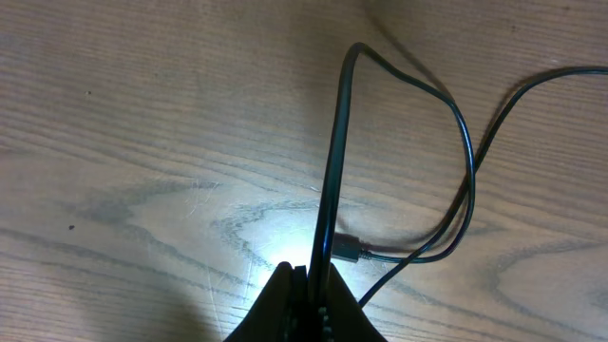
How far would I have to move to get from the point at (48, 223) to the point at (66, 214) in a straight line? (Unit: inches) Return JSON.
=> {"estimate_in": 0.7}
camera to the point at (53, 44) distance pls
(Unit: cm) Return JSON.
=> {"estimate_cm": 21.8}
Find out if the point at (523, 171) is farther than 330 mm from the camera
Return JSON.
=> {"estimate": false}
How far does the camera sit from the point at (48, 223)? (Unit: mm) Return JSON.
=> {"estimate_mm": 238}
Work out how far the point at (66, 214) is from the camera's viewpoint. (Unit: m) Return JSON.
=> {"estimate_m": 0.237}
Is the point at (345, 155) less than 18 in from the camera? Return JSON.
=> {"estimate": true}
